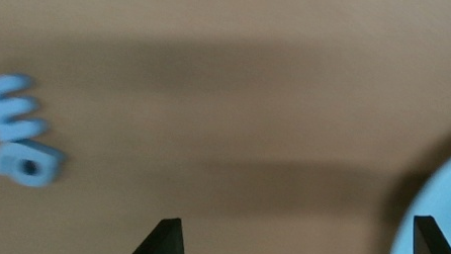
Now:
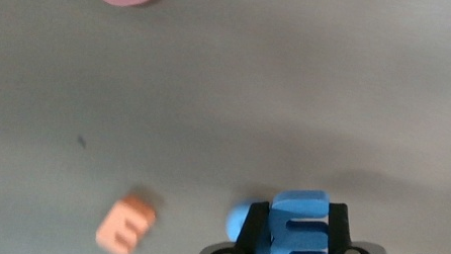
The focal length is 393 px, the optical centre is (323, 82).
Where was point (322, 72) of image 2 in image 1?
[46, 21]
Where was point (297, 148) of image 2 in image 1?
[45, 91]
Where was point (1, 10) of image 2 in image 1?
out of view
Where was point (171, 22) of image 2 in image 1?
out of view
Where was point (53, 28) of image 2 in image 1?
out of view
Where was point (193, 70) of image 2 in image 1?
out of view
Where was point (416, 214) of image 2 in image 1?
[159, 129]
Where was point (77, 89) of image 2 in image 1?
out of view
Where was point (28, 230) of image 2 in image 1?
out of view
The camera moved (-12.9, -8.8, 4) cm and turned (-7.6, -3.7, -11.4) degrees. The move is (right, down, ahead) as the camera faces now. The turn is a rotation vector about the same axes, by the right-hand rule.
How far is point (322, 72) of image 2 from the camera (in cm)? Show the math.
In image 1: (46, 21)
Lens distortion: small
Without the rotation = (46, 21) rotated by (7.6, 3.7, 11.4) degrees = (95, -81)
Disparity in x = 95 - 322 = -227 px
Pixels from centre = 95 - 323 = -228 px
Depth = (focal length · move right - pixels from centre · move ahead) / disparity = (393 · (-12.9) - (-228) · 4) / (-227) = (-5069.7 - (-912)) / (-227) = -4157.7 / (-227) = 18.3 cm
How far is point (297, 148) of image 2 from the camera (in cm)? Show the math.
In image 1: (45, 91)
Lens distortion: small
Without the rotation = (45, 91) rotated by (7.6, 3.7, 11.4) degrees = (86, -12)
Disparity in x = 86 - 297 = -211 px
Pixels from centre = 86 - 323 = -237 px
Depth = (focal length · move right - pixels from centre · move ahead) / disparity = (393 · (-12.9) - (-237) · 4) / (-211) = (-5069.7 - (-948)) / (-211) = -4121.7 / (-211) = 19.5 cm
